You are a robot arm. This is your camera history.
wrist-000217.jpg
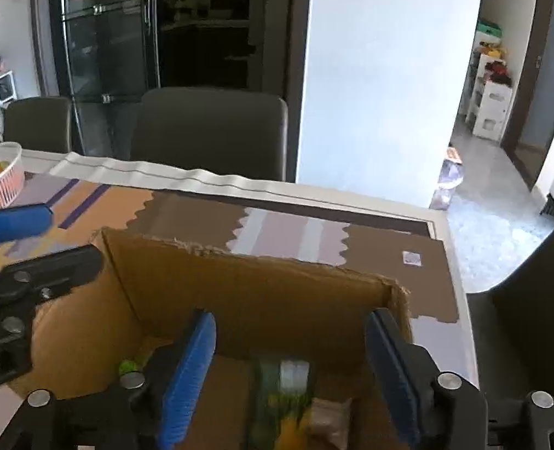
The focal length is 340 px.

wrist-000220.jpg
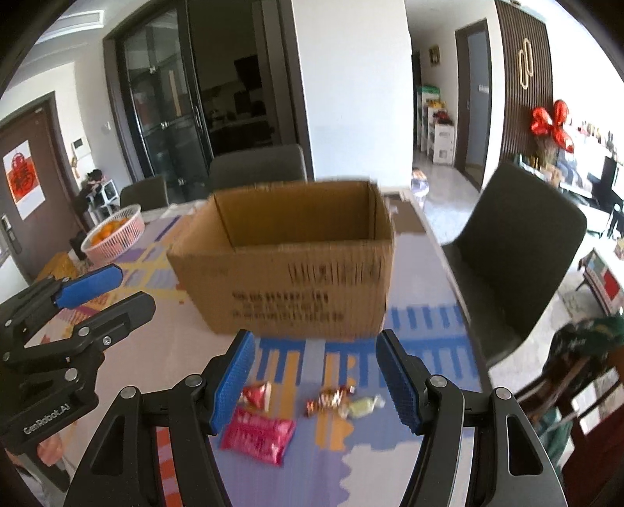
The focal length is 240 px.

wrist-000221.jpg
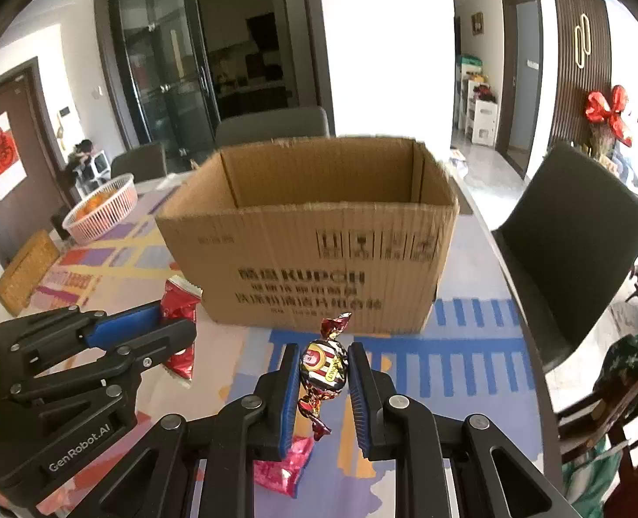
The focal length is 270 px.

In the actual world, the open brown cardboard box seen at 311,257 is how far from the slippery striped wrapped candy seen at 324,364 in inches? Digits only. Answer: 3.9
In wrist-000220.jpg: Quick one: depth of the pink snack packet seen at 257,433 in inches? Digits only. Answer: 7.8
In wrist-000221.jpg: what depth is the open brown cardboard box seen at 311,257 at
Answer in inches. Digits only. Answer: 7.7
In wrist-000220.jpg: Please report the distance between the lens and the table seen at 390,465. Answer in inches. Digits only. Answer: 6.8
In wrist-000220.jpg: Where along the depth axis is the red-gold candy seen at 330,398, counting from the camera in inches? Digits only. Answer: 8.9
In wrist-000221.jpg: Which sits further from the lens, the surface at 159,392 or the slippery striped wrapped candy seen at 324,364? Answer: surface at 159,392
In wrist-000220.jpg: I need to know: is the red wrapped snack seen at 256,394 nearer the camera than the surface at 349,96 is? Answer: Yes
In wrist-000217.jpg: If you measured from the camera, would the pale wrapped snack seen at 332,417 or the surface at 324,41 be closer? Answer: pale wrapped snack seen at 332,417
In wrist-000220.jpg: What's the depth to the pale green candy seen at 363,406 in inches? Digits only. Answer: 8.6
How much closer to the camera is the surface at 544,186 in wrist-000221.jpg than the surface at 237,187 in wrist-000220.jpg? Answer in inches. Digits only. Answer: 11.7
